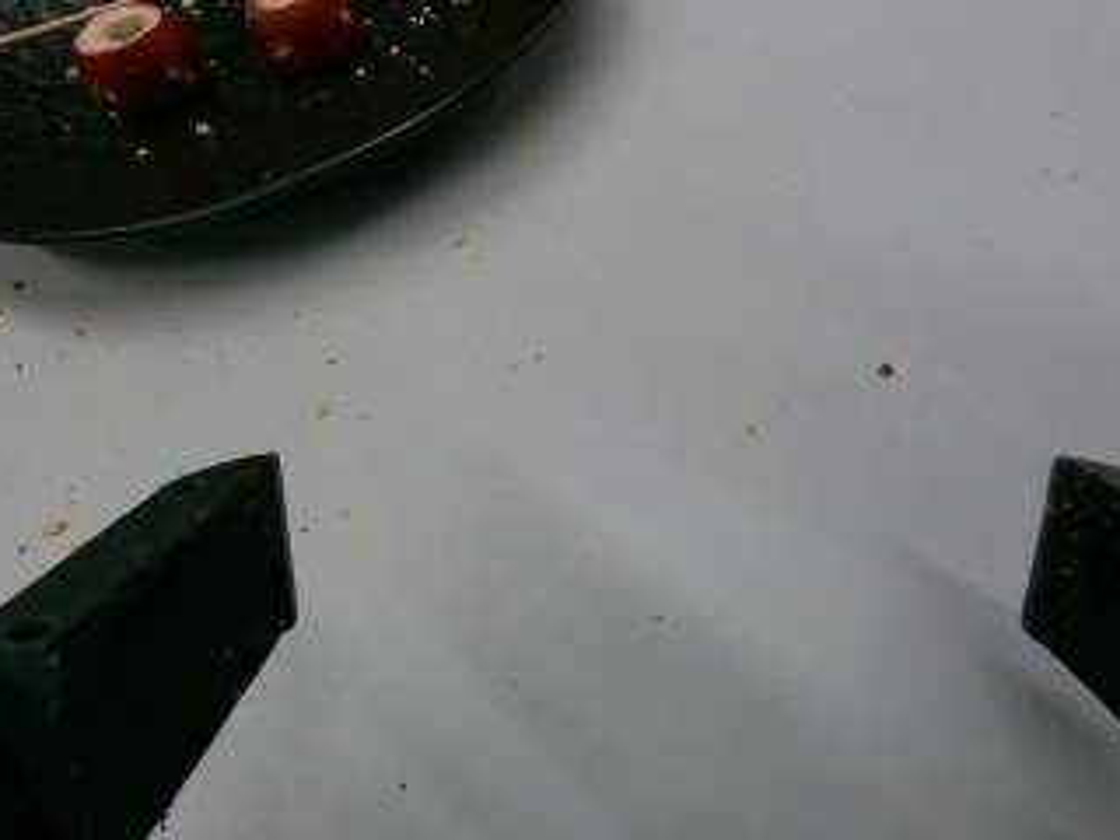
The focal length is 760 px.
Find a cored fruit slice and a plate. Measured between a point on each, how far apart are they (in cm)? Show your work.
Cored fruit slice: pixel (285, 40), depth ≈ 20.4 cm
Plate: pixel (12, 162), depth ≈ 19.9 cm
Offset across the image ≈ 7.9 cm
Depth offset = 20.4 - 19.9 = 0.5 cm
Distance = √(offset across the image² + depth offset²) = √(7.9² + 0.5²) = 7.9 cm
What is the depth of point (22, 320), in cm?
18.6
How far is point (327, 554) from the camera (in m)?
0.13
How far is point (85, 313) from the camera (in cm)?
18.3
